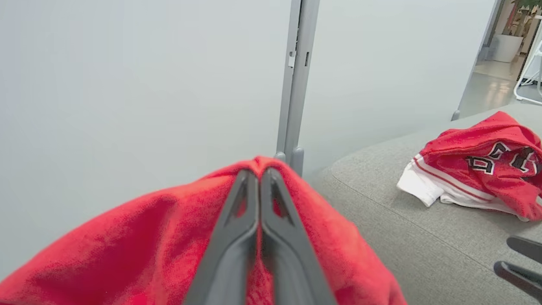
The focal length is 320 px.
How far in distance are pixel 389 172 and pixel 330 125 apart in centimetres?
42.1

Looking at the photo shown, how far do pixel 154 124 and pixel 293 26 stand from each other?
39.5 centimetres

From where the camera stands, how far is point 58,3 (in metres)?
0.48

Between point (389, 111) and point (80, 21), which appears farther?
point (389, 111)

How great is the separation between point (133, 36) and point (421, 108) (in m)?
1.07

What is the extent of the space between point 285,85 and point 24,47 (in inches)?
21.69

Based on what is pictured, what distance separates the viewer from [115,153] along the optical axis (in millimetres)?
632

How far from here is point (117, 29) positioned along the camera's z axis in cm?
55.2

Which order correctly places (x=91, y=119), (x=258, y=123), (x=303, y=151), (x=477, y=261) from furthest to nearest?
(x=303, y=151), (x=258, y=123), (x=91, y=119), (x=477, y=261)

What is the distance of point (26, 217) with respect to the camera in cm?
57.1

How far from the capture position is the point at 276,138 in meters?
0.88

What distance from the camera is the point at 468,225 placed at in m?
0.46

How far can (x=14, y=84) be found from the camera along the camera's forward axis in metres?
0.49

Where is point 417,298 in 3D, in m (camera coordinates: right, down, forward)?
(0.216, 0.215, 0.452)

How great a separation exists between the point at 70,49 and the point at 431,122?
1.29 metres

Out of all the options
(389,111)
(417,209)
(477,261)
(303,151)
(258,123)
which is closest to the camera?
(477,261)

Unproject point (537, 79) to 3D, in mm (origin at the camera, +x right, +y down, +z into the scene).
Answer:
(2425, -663, 2992)

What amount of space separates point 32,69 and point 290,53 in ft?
1.78

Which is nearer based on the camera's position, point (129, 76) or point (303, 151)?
point (129, 76)

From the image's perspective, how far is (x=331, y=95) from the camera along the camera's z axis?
37.14 inches

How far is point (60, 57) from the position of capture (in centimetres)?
51.5

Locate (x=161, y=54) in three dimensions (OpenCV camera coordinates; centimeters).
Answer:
(-21.1, -19.0, 61.5)

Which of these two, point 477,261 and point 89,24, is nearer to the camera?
point 477,261
